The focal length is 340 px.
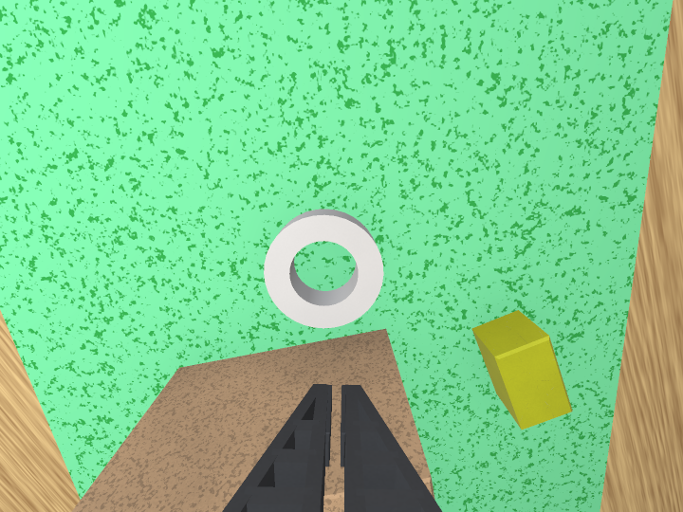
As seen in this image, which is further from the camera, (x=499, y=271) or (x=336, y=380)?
(x=499, y=271)

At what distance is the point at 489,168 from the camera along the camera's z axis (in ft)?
0.54

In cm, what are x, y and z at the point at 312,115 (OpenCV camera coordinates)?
(-1.3, -6.5, 15.6)

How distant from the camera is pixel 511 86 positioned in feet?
0.51

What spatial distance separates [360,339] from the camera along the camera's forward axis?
0.18 m

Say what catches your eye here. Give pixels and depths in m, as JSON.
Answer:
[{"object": "block", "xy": [523, 369], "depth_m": 0.161}]

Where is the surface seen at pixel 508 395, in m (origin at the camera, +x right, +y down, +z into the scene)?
(0.082, 0.069, 0.166)

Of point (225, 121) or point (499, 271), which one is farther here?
point (499, 271)

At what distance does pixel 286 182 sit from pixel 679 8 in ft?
0.63

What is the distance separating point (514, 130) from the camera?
0.16m

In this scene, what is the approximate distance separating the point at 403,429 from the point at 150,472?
9.2cm

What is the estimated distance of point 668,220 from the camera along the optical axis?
175mm

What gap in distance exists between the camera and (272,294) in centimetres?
16.0

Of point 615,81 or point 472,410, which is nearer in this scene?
point 615,81

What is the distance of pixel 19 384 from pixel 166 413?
0.373ft

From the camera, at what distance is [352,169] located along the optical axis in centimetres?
16.3

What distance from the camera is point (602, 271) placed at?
0.18 meters

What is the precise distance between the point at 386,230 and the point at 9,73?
184mm
